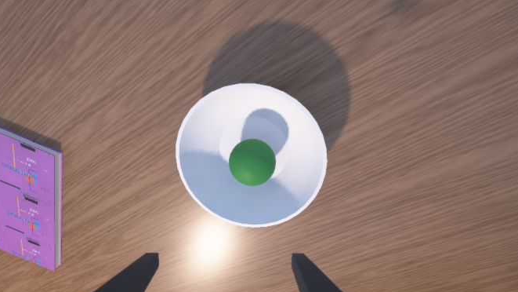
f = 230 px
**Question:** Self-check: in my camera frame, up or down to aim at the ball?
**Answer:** For the jaws to point directly at the ball, the camera frame direction is up.

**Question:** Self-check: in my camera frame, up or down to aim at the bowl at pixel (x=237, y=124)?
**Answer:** For the jaws to point directly at the bowl, the camera frame direction is up.

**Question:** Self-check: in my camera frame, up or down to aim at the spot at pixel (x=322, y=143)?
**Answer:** For the jaws to point directly at the spot at pixel (x=322, y=143), the camera frame direction is up.

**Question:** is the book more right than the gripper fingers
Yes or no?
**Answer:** No

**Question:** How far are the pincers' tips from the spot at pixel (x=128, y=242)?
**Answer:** From the end effector fingertips to the spot at pixel (x=128, y=242) it is 0.240 m.

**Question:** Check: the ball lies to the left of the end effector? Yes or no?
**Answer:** No

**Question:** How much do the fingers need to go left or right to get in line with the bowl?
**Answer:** In the left-right direction, the bowl is displaced from the claw by 0.004 m to the right.

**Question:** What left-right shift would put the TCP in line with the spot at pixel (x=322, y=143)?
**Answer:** Measured sideways from the fingers, the position of the spot at pixel (x=322, y=143) is 0.072 m to the right.

